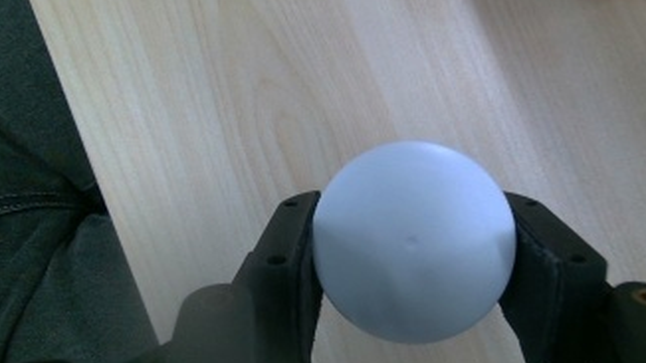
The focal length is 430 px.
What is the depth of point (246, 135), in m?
0.152
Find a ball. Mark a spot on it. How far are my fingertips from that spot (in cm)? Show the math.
Where the fingertips would meet: pixel (401, 225), depth ≈ 11.2 cm
Ball: pixel (413, 221), depth ≈ 8.1 cm
Ahead = object depth − fingertip depth = 8.1 − 11.2 = -3.1 cm
Right of the fingertips ≈ 0.0 cm
Down from the fingertips ≈ -0.3 cm
Total distance = √(ahead² + right² + down²) = √((-3.1)² + 0.0² + (-0.3)²) = 3.1 cm
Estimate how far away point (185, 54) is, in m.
0.154
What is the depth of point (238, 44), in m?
0.152
